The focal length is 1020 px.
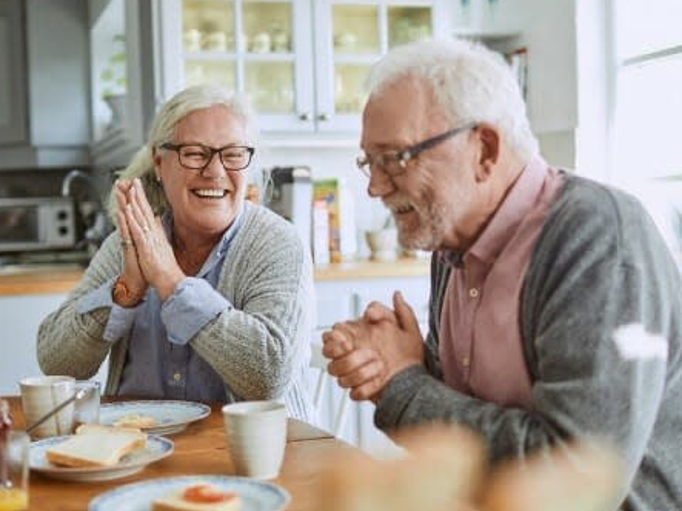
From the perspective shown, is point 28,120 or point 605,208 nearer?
point 605,208

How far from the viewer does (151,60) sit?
3.81 metres

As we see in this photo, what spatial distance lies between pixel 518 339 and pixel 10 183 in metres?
5.01

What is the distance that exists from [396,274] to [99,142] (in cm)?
210

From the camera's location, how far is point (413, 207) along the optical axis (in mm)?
1421

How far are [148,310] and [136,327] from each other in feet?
0.14

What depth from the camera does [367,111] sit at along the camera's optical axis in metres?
1.43

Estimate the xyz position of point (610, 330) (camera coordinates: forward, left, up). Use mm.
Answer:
(1197, -311, -86)

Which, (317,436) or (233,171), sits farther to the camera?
(233,171)

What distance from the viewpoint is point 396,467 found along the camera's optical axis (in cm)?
37

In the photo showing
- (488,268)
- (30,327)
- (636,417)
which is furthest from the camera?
(30,327)

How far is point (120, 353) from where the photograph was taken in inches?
79.8

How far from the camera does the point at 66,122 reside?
533cm

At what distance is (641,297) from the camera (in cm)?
121

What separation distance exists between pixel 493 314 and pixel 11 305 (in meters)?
2.34

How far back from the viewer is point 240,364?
1.79 meters

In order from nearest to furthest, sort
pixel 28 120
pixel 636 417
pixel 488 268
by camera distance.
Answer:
pixel 636 417, pixel 488 268, pixel 28 120

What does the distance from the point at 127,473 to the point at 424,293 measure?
246 cm

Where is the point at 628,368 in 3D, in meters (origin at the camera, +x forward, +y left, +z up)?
(1.18, -0.33, -0.13)

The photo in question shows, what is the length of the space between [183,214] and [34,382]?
66 cm

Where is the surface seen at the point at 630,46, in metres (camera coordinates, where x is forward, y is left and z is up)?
(3.49, -0.97, 0.70)

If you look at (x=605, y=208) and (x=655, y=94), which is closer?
(x=605, y=208)

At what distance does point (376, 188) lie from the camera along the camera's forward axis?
4.77 ft
